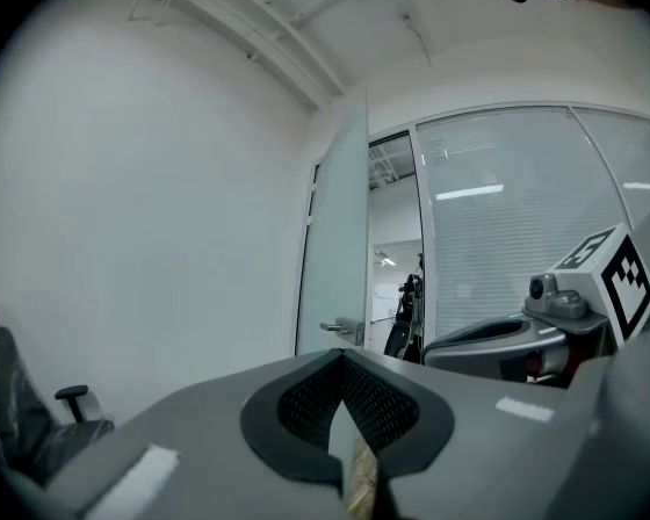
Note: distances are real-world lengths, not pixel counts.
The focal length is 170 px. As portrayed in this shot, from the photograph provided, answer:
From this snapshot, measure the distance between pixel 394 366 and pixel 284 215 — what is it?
1.315 m

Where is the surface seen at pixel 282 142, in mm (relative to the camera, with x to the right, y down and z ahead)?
(-371, -1009, 1343)

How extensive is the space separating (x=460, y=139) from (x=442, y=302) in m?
0.879

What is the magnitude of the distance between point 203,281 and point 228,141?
0.916 meters

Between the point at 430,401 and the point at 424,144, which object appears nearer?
the point at 430,401

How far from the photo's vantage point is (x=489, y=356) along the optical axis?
0.259 ft

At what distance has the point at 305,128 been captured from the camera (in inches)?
62.18

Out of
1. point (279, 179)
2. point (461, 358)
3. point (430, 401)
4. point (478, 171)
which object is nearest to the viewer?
point (430, 401)

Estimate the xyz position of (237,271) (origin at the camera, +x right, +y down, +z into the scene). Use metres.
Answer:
(-0.518, 0.061, 0.983)

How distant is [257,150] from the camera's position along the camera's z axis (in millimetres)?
1152

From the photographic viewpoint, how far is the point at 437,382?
0.182ft

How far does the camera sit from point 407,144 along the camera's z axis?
0.960 m

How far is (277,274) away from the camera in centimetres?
118.5

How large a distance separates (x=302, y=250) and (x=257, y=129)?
101.6cm

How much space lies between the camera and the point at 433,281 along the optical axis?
0.690 metres

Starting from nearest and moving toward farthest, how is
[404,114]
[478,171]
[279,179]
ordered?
[478,171]
[404,114]
[279,179]

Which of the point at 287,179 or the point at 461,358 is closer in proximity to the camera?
the point at 461,358

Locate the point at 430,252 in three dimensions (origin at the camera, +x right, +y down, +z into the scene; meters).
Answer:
(0.481, -0.039, 0.725)

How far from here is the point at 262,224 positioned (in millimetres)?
1142

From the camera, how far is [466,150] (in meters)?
0.674

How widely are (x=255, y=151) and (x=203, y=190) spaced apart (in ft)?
1.689

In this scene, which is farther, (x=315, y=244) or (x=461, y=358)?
(x=315, y=244)

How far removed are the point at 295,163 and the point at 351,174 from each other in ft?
3.075
